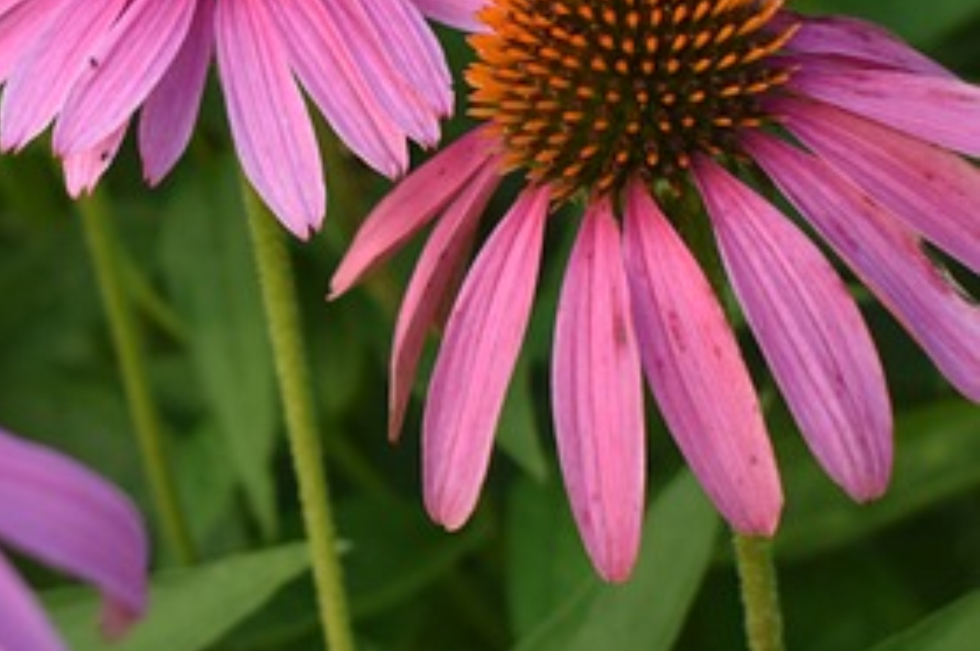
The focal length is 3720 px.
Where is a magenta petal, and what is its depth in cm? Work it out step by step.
Position in the image: (600, 397)
Endpoints: (593, 201), (610, 579)
Apparent size = sqrt((610 - 593)^2 + (579 - 201)^2) = 378 px
Real size: about 4.4 cm
Distance = focal length * real size / apparent size = 3720 * 4.4 / 378 = 43.3 cm
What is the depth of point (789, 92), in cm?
46.4
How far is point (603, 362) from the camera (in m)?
0.434
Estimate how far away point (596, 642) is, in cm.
51.2
